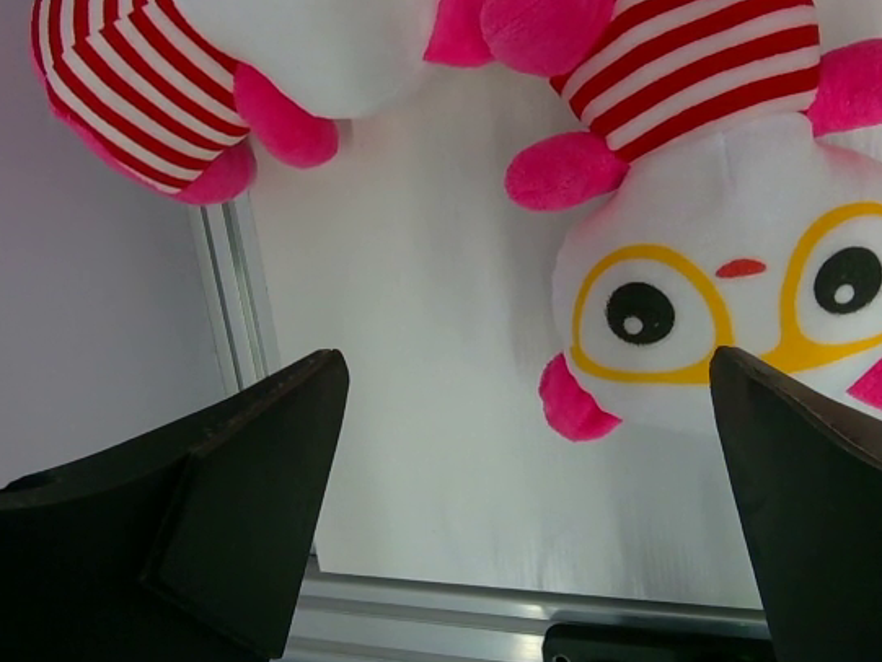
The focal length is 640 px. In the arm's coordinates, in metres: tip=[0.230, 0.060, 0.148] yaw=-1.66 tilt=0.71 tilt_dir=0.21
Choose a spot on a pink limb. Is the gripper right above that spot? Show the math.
Pink limb: pixel (548, 12)
Where the gripper would land: (574, 304)
Offset right in the picture ≈ -0.007 m
Offset up in the picture ≈ 0.089 m
Picture right, in the arm's axes = (cos(yaw), sin(yaw)) = (cos(-1.66), sin(-1.66)) = (-0.089, -0.996)
Picture up, in the arm's axes = (-sin(yaw), cos(yaw)) = (0.996, -0.089)
Move = offset right × picture right + offset up × picture up = -0.007 × (-0.089, -0.996) + 0.089 × (0.996, -0.089) = (0.089, -0.001) m
New position = tip + move = (0.230, 0.060) + (0.089, -0.001) = (0.319, 0.059) m
Distance to move = √(0.089² + (-0.001)²) = 0.089 m
Lined up (within 0.02 m)? 0.089 ≥ 0.02, so no
